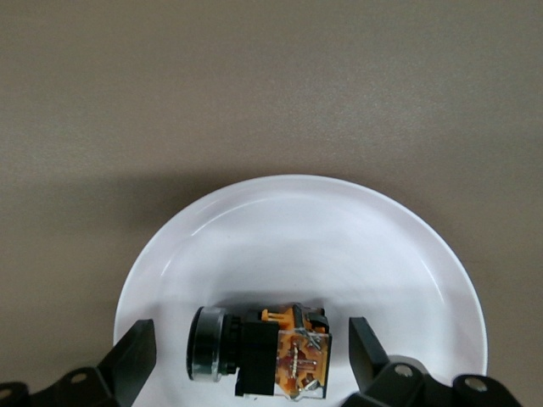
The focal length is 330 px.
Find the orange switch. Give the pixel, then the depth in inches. (264, 352), 6.0 inches
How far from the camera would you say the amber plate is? I don't see any amber plate in this image.
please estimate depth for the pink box The camera can't see the pink box from here.
